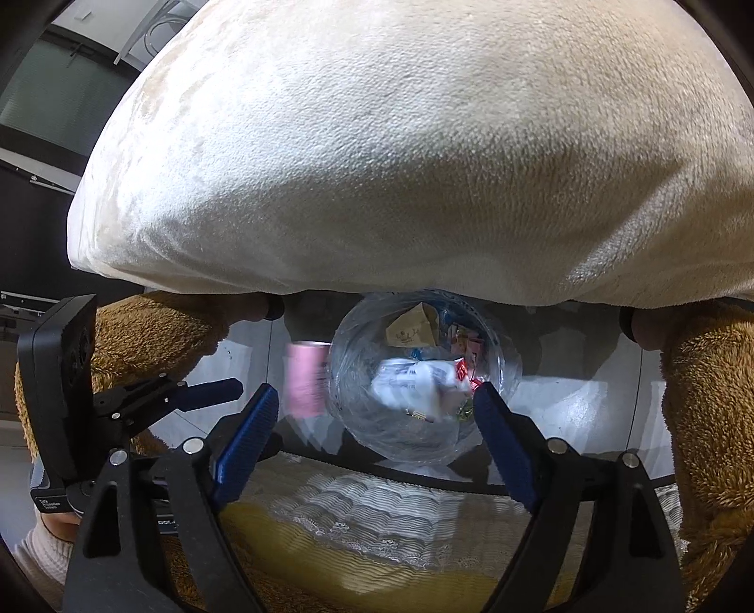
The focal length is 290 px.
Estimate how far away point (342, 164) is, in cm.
8.0
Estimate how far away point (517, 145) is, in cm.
6.0
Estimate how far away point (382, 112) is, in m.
0.067
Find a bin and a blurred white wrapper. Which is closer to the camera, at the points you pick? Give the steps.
Bin: at (511, 372), depth ~ 33.1 cm
Blurred white wrapper: at (414, 382), depth ~ 48.2 cm
Comparison: 33.1 < 48.2
Closer to the camera: bin
